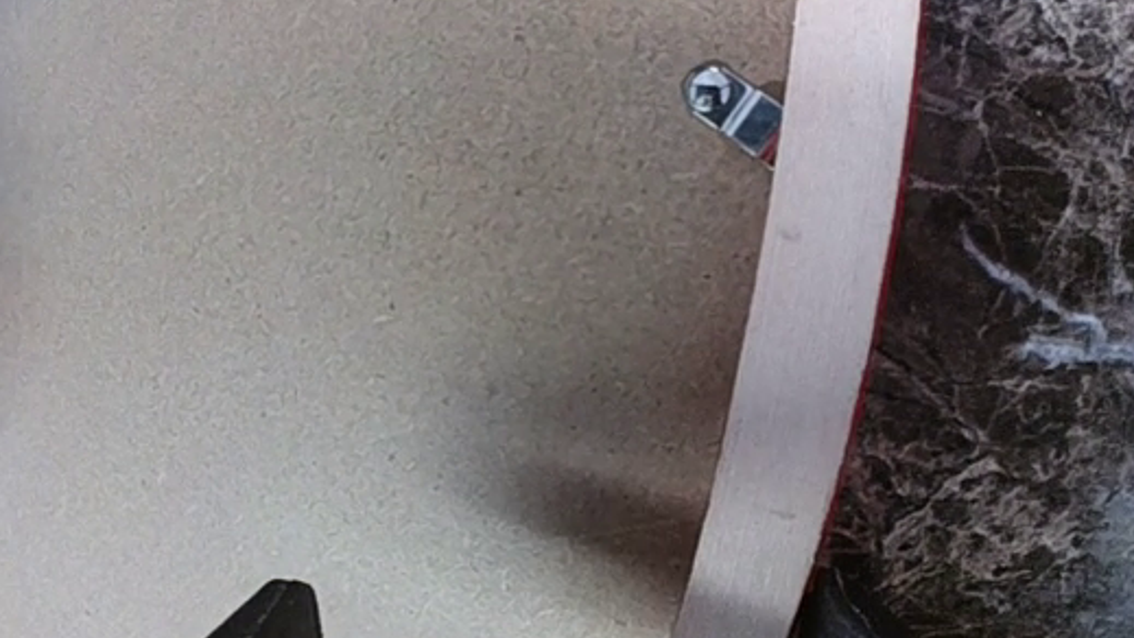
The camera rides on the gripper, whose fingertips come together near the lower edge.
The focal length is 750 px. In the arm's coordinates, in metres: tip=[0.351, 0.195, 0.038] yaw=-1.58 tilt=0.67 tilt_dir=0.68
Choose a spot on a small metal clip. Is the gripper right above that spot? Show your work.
Small metal clip: at (724, 101)
Where the gripper would land: (609, 581)
Gap right in the image ~ 0.018 m
Gap up in the image ~ 0.073 m
Image right, in the arm's axes = (cos(yaw), sin(yaw)) = (cos(-1.58), sin(-1.58)) = (-0.009, -1.000)
Image up, in the arm's axes = (-sin(yaw), cos(yaw)) = (1.000, -0.009)
Move = gap right * image right + gap up * image up = 0.018 * (-0.009, -1.000) + 0.073 * (1.000, -0.009) = (0.073, -0.019) m
New position = tip + move = (0.351, 0.195) + (0.073, -0.019) = (0.424, 0.176) m
Length of the move = sqrt(0.073**2 + (-0.019)**2) = 0.075 m
Lined up (within 0.02 m)? 0.075 >= 0.02, so no
